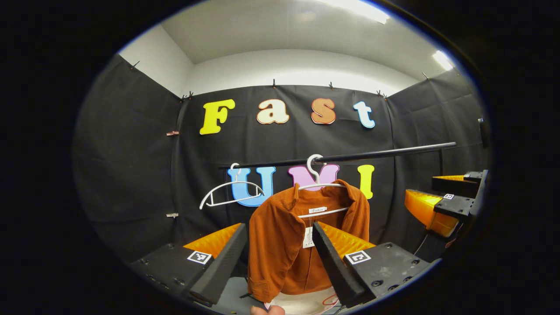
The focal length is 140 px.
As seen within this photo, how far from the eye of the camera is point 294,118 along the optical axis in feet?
3.235

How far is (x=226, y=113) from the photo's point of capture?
0.984m

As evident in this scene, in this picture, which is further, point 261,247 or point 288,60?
point 288,60

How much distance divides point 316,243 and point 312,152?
866 millimetres

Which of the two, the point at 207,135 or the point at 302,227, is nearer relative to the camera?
the point at 302,227

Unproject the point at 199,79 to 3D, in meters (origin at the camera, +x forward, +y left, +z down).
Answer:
(1.068, 0.859, -0.973)

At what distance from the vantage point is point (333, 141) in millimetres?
949

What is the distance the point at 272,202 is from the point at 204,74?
1609mm

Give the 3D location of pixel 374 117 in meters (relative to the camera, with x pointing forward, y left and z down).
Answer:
(0.964, -0.828, -0.428)

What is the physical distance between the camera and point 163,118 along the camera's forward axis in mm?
791

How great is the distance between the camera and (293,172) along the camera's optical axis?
91.0cm

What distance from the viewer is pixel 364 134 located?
955 mm

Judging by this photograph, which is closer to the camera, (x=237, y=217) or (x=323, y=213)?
(x=323, y=213)

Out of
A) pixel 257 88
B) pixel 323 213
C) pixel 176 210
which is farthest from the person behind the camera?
pixel 257 88

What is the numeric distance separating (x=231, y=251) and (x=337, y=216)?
1.362 ft

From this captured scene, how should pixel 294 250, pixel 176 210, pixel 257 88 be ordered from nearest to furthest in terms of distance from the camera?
pixel 294 250, pixel 176 210, pixel 257 88

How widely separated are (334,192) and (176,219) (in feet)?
3.772

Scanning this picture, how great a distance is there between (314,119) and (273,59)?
3.152ft

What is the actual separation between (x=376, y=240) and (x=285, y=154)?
1.230m

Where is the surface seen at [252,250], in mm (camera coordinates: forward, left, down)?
(308, 77, 287)

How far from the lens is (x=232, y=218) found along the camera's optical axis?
0.879 meters

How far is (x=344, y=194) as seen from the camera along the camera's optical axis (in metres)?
0.404

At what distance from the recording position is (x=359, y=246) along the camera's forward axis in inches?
2.94
